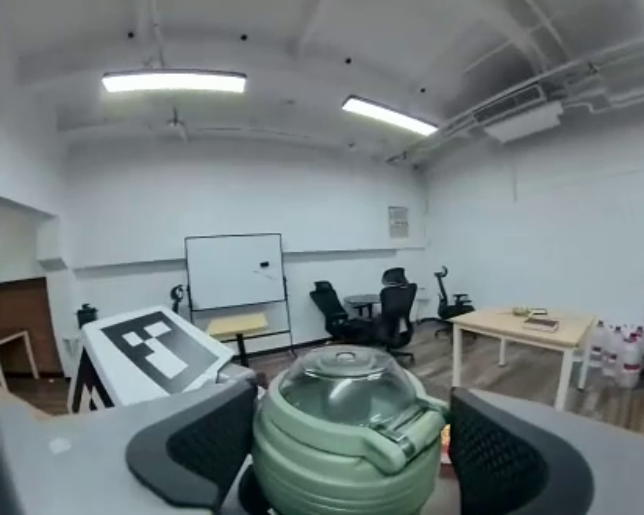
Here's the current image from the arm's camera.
Operator: Relative to the camera, is the spot at pixel <444, 226> farther off than the spot at pixel <511, 160>?
Robot: Yep
Operator: Relative to the camera, is the spot at pixel <490, 216> farther off than the spot at pixel <396, 244>?
Robot: Nope
Operator: Relative to the camera, is the spot at pixel <455, 141> farther off than the spot at pixel <200, 235>?
Robot: Yep
Operator: How far away does the spot at pixel <458, 270> sit from the point where this was shot? Measure in centimetres.
Robot: 369 cm
